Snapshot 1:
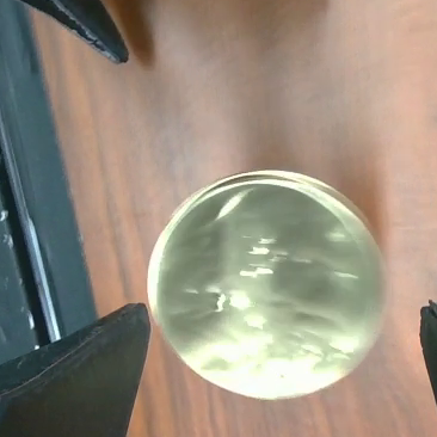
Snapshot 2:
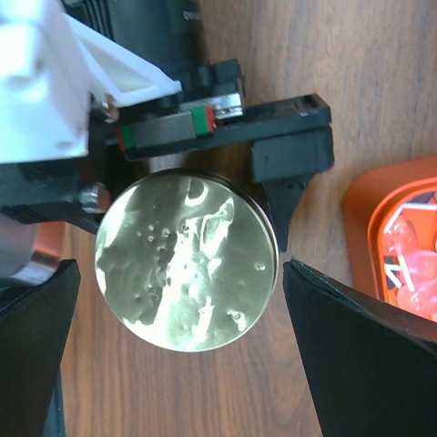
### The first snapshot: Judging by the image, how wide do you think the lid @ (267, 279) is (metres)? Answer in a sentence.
The true width of the lid @ (267, 279) is 0.077 metres.

